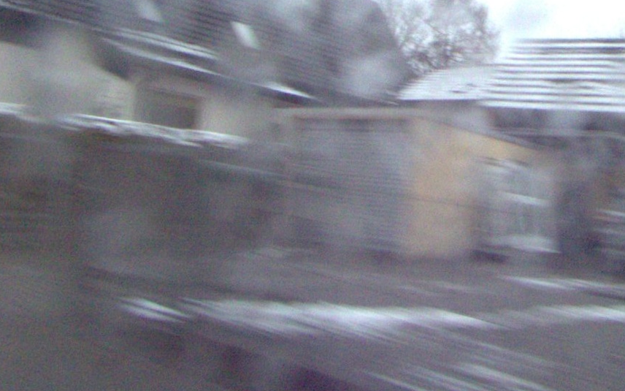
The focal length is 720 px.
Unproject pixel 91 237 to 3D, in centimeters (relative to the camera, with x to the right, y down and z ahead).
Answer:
(-161, 30, 585)

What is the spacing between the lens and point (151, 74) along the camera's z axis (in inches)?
761

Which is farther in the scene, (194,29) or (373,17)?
(373,17)

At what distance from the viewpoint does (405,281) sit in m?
9.07

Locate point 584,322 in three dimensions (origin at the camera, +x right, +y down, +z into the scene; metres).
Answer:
(2.75, 1.24, 6.96)

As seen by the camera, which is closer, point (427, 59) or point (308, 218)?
point (308, 218)

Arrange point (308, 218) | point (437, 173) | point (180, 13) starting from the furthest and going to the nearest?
point (180, 13), point (437, 173), point (308, 218)

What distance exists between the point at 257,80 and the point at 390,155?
10.5 metres

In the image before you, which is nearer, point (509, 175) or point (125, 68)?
point (509, 175)

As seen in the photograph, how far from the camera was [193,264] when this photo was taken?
16.2 feet

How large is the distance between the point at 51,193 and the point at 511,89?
1284 centimetres

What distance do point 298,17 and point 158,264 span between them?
23.6 meters

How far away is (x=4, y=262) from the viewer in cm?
818

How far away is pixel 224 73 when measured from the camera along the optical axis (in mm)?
21339

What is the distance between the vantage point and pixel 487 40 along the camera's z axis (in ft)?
222

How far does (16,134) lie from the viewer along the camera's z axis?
1000cm

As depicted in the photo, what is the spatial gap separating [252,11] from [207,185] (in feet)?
72.9

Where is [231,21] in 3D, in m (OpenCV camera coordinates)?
(-2.63, -5.63, 25.07)

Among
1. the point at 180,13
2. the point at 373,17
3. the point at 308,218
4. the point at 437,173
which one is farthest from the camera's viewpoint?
the point at 373,17

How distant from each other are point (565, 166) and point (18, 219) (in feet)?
45.9

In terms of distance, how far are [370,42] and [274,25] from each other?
557cm

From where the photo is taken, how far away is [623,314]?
7.42 metres

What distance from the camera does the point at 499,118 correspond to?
19.7 metres
